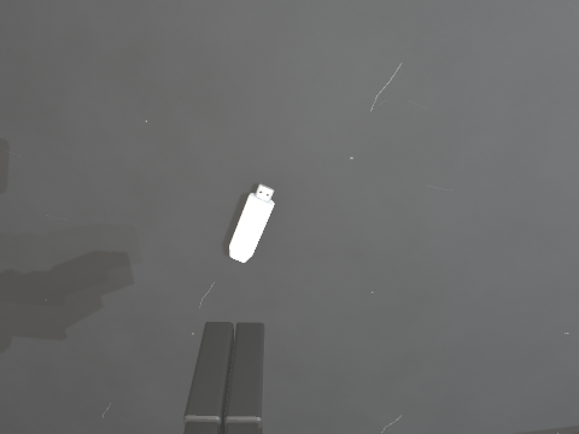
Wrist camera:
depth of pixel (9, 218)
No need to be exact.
approximately 21 centimeters

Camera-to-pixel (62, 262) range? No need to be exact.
approximately 22 centimeters

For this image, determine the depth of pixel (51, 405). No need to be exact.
approximately 29 centimeters

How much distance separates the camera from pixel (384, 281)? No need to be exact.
approximately 20 centimeters

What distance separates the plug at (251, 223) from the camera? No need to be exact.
approximately 19 centimeters

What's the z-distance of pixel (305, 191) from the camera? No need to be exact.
approximately 19 centimeters

